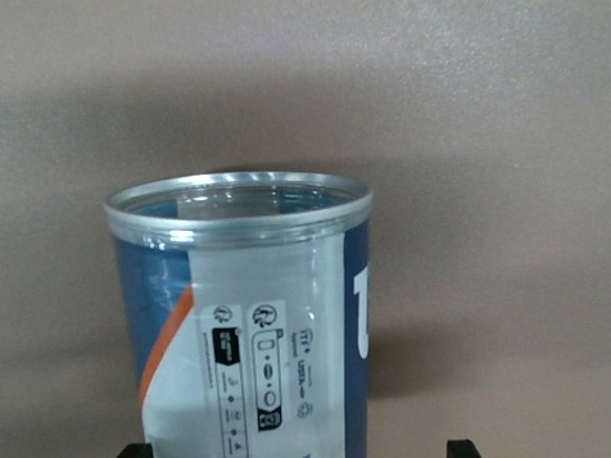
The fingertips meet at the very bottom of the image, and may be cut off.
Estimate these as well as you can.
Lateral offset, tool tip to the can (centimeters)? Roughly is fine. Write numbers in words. left by one centimetre
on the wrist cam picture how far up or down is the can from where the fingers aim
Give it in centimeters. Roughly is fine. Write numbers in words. up by three centimetres
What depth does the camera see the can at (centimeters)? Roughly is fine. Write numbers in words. thirteen centimetres
